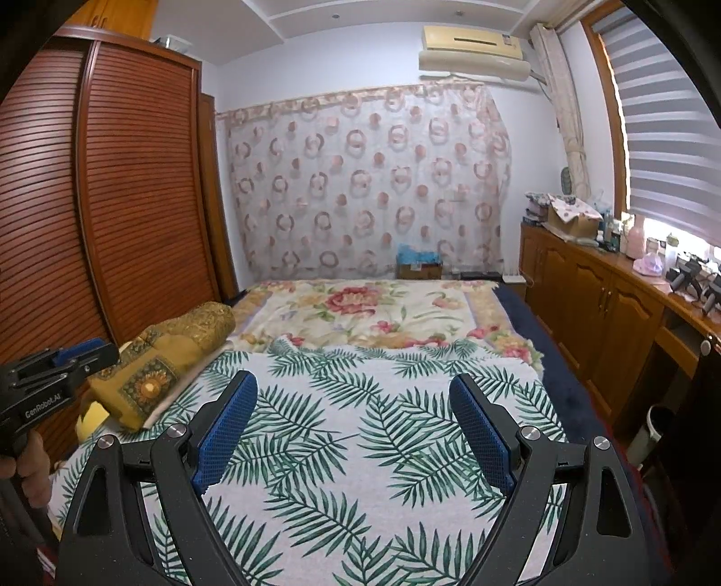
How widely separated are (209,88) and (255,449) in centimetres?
271.7

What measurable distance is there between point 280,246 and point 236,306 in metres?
1.08

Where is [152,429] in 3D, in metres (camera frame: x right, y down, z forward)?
(-0.296, 0.194, 0.298)

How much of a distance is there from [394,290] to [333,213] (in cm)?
98.6

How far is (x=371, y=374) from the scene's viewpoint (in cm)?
40.1

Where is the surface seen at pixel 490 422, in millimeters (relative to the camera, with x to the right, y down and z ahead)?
(45, 41, 77)

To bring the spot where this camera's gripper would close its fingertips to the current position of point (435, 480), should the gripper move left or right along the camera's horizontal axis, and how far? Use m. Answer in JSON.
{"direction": "right", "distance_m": 0.083}

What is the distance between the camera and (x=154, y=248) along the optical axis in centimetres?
93.1

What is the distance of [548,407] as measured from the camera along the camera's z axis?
280 millimetres

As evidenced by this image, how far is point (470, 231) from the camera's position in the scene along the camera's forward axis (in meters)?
1.96

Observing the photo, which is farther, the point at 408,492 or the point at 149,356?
the point at 149,356

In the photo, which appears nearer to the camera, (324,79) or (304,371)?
(304,371)

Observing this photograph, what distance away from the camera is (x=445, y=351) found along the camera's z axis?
0.81 metres

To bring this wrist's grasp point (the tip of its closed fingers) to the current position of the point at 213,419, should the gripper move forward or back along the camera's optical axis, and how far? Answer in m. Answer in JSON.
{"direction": "back", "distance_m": 0.052}

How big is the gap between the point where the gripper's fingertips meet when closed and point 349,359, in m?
0.32

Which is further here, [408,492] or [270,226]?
[270,226]

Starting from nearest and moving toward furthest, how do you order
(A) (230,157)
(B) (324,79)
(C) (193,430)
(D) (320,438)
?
(C) (193,430) < (D) (320,438) < (B) (324,79) < (A) (230,157)

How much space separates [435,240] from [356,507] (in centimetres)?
203.5

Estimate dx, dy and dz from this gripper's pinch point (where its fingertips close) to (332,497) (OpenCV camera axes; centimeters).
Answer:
(-2.1, 16.2, 9.6)

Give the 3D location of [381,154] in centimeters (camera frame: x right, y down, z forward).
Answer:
(21.5, -107.0, 186.7)

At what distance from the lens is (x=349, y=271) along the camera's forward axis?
7.316ft

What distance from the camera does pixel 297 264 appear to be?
227.7 cm

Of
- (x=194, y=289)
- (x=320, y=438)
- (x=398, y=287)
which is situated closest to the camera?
(x=320, y=438)

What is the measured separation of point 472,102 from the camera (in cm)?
156.2

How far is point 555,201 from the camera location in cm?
136.4

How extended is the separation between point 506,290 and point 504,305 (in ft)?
0.72

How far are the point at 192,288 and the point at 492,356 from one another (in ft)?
4.18
